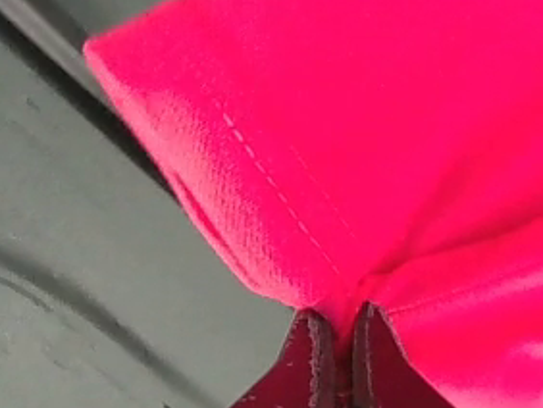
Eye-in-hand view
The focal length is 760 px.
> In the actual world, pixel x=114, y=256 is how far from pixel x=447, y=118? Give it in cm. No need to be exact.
The distance is about 11 centimetres.
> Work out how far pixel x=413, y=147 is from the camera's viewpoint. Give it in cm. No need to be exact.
17 centimetres or so.
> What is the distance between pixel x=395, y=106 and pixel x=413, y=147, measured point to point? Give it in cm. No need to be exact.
About 1 centimetre apart.
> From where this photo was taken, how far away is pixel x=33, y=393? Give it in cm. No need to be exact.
It's 26 centimetres away.
